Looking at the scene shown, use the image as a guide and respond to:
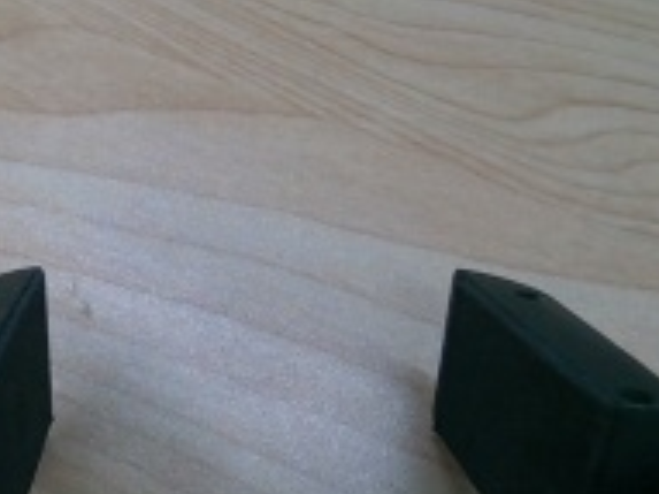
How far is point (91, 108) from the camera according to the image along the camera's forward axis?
13.7 centimetres

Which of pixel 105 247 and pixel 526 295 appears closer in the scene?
pixel 526 295

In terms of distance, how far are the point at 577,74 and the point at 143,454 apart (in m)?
0.107

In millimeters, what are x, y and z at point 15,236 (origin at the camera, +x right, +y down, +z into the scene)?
(-53, -2, 120)

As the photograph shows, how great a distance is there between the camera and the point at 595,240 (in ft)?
0.431

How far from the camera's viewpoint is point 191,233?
0.124m

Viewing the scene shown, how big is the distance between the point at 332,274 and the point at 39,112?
0.208 feet

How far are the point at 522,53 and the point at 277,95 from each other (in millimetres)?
48

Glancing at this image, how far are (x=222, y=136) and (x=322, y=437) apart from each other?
5.8 cm

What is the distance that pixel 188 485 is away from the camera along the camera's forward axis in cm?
10.0

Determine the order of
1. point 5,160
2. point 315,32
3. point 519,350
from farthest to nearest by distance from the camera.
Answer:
point 315,32 > point 5,160 > point 519,350

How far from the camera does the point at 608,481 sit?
2.77 inches

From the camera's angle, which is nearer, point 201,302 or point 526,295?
point 526,295

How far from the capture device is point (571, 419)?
0.073 meters

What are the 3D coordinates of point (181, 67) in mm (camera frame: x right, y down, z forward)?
(-29, -35, 145)

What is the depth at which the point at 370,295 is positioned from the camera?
12.1cm

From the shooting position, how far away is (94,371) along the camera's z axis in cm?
10.8

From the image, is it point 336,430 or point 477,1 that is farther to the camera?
point 477,1

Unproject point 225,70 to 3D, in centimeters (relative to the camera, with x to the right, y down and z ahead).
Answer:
(-2.0, -3.4, 14.6)

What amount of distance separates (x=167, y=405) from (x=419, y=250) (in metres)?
0.048

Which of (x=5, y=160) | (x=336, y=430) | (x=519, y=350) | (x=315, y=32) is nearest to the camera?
(x=519, y=350)

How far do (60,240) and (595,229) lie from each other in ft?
0.288

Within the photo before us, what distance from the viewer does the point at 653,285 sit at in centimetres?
12.8
